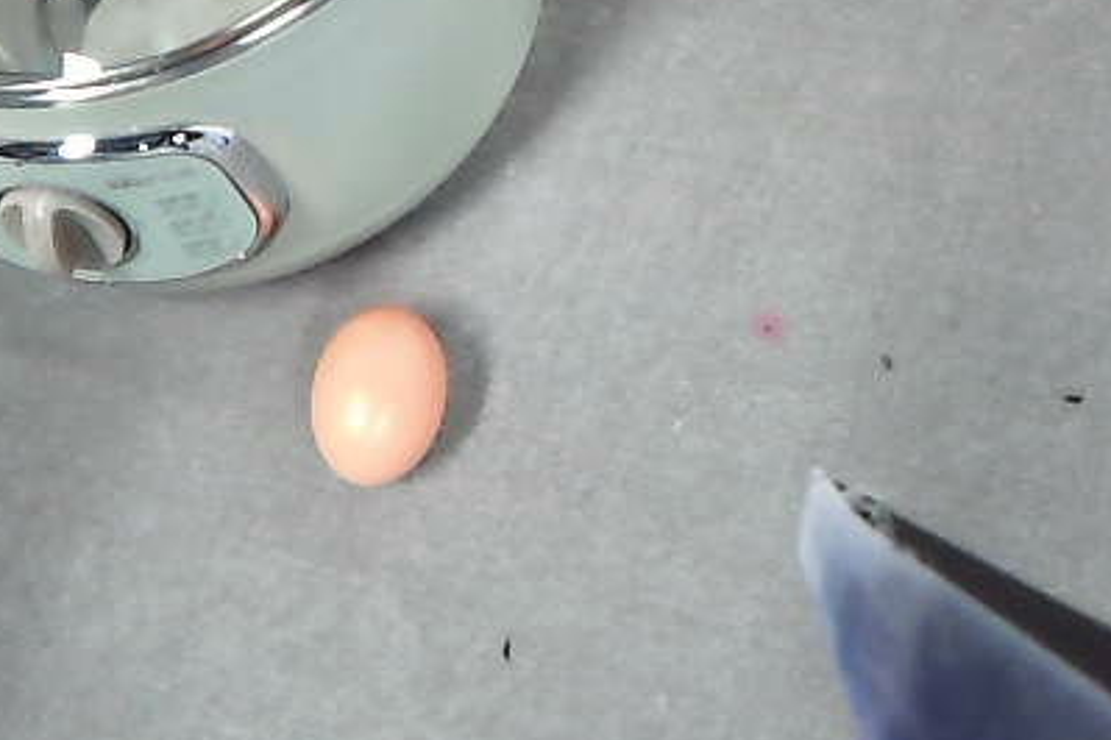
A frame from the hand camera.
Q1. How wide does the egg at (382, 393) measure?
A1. about 4.4 cm

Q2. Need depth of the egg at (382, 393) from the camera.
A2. about 38.3 cm

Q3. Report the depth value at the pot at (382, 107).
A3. about 37.6 cm

